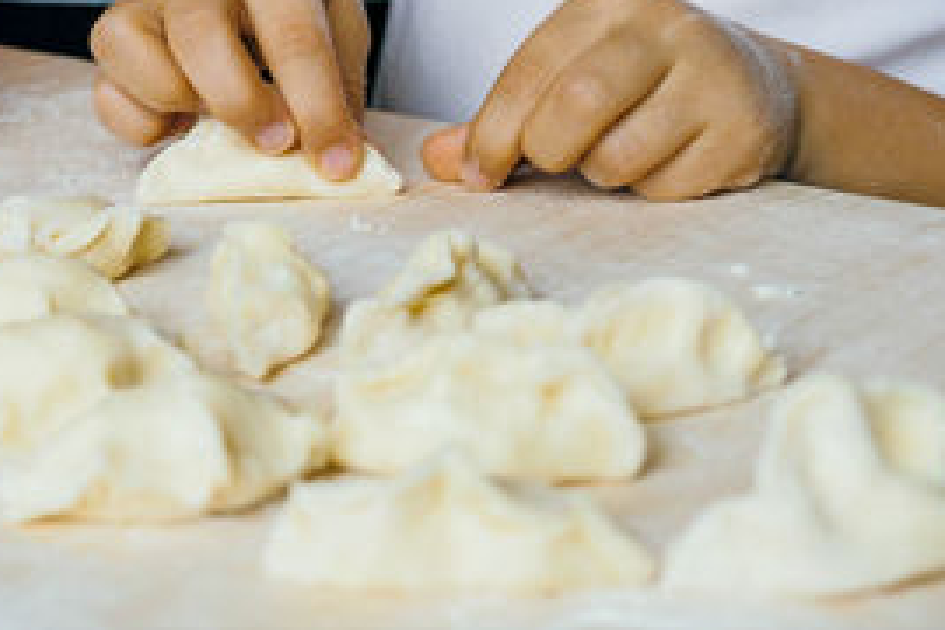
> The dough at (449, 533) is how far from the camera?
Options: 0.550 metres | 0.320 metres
0.550 metres
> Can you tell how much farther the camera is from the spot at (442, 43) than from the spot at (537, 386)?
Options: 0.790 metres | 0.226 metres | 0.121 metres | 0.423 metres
0.423 metres
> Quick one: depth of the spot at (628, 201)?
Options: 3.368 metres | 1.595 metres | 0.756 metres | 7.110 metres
0.756 metres
